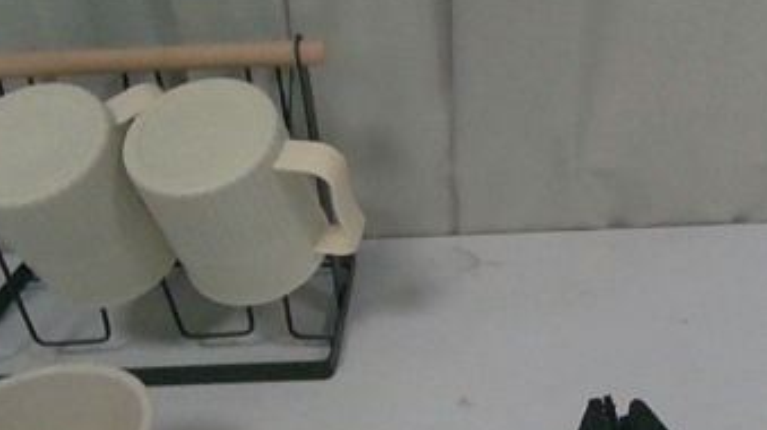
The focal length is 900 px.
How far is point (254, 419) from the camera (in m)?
0.49
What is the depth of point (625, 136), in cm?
59.1
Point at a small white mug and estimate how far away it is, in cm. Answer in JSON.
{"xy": [37, 168], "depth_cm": 41.7}
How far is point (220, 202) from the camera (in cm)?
41.8
